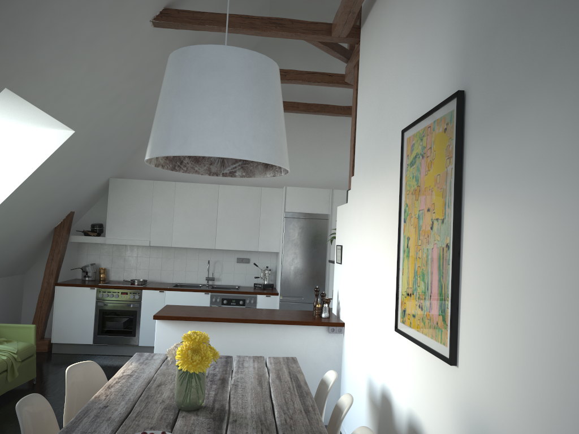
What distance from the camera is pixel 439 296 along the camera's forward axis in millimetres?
2285

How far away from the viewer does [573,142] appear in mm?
1430

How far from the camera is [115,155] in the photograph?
638 cm

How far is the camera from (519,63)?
1746mm

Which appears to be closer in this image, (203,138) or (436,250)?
(203,138)

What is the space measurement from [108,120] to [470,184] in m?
4.36

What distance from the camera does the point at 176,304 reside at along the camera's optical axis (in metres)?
6.63

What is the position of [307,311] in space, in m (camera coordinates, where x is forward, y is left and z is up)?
(5.07, -0.19, -0.96)

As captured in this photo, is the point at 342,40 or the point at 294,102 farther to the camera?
the point at 294,102

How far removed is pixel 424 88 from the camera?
2.72 meters

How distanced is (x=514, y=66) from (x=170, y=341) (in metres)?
3.58

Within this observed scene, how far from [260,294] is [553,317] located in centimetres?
543

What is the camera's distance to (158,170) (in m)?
7.43

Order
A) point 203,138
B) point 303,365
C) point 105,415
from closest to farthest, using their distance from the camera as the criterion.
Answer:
point 203,138, point 105,415, point 303,365

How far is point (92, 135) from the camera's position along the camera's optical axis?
5353mm

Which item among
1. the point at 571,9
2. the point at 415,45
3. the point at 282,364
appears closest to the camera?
the point at 571,9

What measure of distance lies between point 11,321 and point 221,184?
3442 mm

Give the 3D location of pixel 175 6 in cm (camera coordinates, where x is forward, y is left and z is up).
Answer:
(460, 105, 193)

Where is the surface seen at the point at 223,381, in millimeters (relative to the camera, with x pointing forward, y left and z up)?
(2905, 382, -955)

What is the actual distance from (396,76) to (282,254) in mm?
3859

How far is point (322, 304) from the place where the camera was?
482cm

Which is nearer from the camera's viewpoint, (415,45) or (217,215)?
(415,45)

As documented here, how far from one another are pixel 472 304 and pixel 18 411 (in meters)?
2.05
